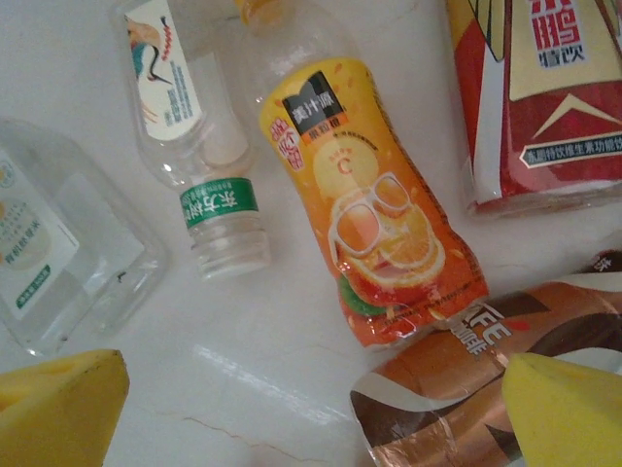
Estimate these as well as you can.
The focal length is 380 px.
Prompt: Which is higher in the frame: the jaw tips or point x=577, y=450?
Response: the jaw tips

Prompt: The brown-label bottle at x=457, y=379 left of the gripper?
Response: no

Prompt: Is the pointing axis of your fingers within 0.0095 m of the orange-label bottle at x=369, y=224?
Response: no

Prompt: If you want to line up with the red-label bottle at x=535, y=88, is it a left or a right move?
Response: right

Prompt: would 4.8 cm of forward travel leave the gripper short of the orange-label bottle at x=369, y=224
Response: yes

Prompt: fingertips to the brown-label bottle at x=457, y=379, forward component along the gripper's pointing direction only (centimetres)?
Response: 3.9 cm

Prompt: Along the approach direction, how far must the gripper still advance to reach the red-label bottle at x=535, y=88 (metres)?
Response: 0.081 m

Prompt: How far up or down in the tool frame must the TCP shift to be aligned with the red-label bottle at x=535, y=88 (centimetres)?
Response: 5.7 cm up

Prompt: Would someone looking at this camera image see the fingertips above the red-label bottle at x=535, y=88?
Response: no

